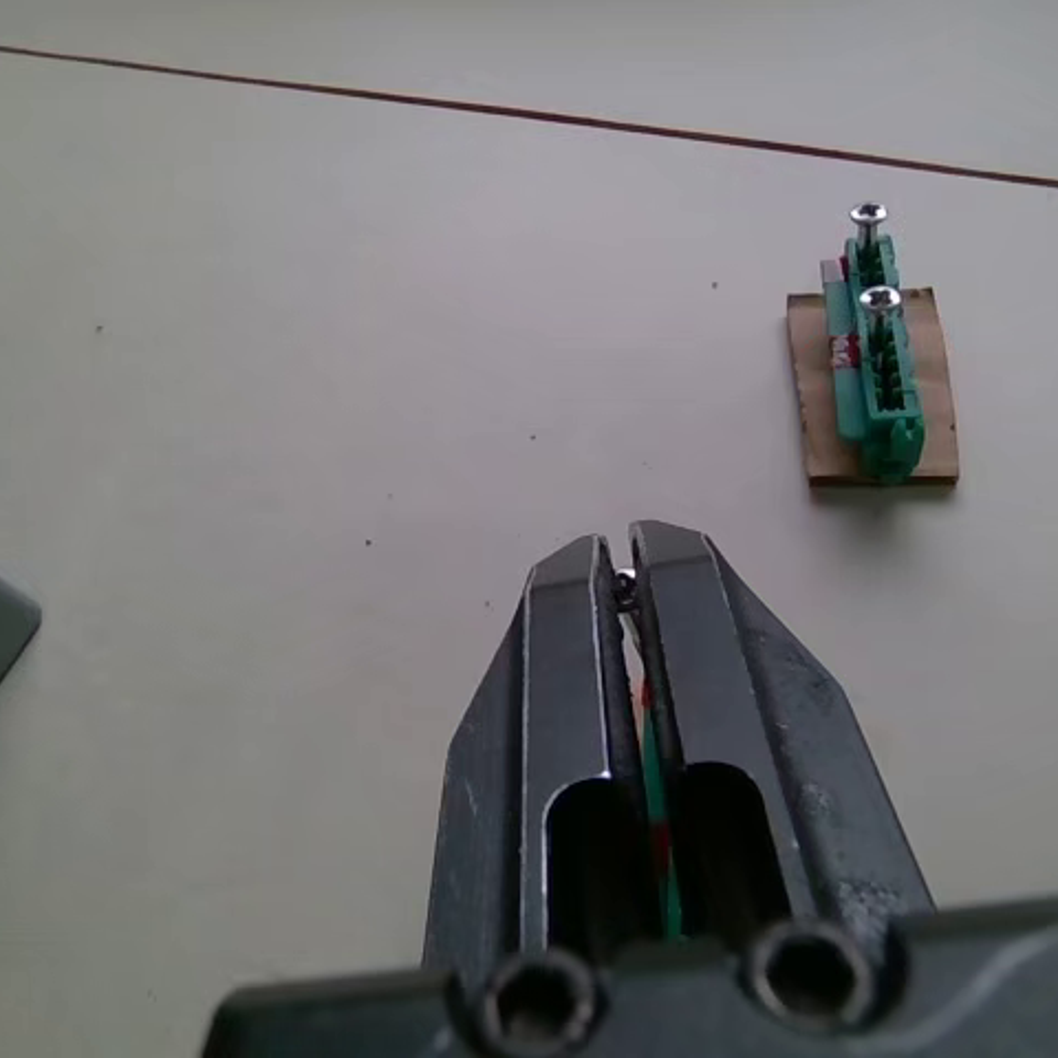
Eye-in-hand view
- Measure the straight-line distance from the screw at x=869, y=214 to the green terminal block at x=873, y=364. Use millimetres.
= 28
